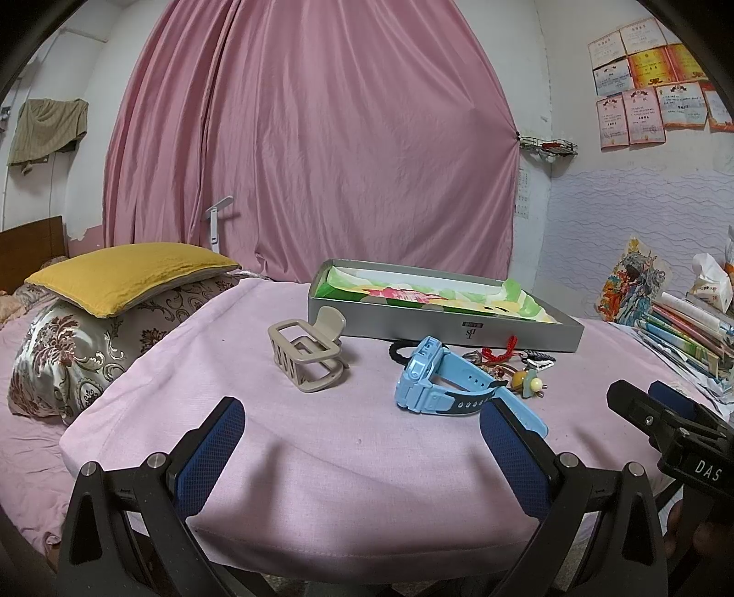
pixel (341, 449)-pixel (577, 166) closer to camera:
pixel (341, 449)
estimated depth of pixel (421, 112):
42 inches
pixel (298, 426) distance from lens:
6 inches
